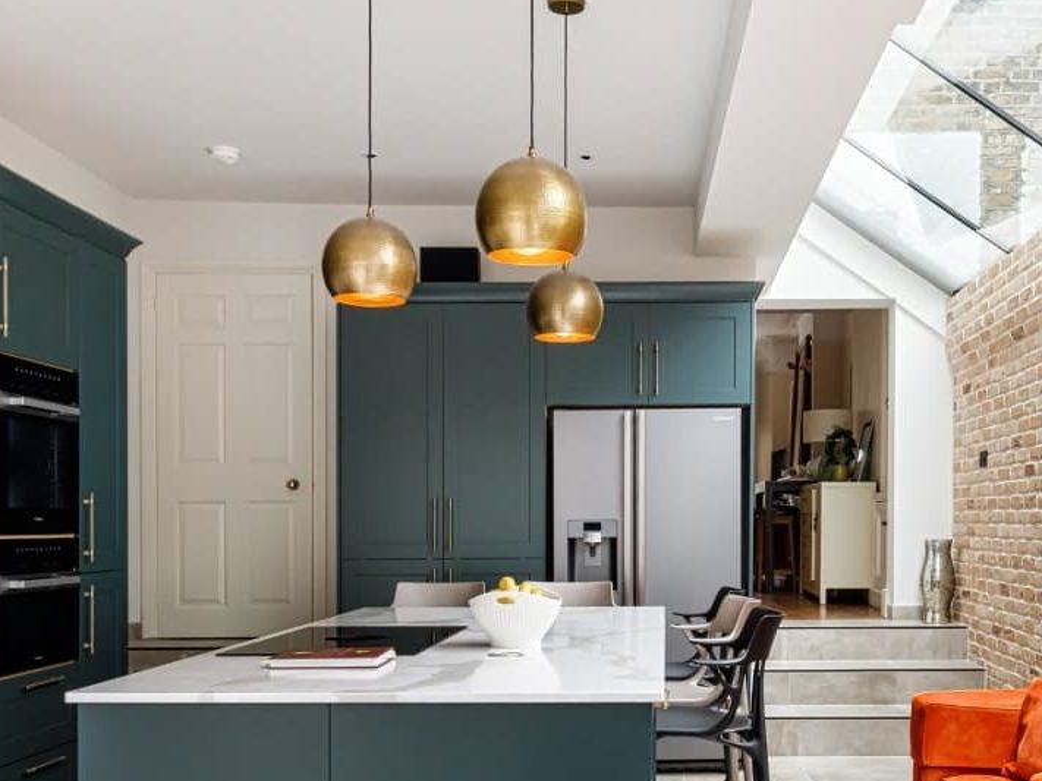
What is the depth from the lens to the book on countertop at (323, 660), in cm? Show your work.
Edge pixels: (268, 660), (396, 658)
True span parallel to the image plane ≈ 30.6 cm
Apparent span = √((396 − 268)² + (660 − 658)²) = 128 px
Focal length ≈ 1180 px
Depth = focal length × true span / apparent span = 1180 × 30.6 / 128 = 282.1 cm
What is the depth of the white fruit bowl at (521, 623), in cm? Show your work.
Edge pixels: (470, 610), (561, 610)
True span parallel to the image plane ≈ 25.4 cm
Apparent span = 561 − 470 = 91 px
Depth = focal length × true span / apparent span = 1180 × 25.4 / 91 = 329.4 cm
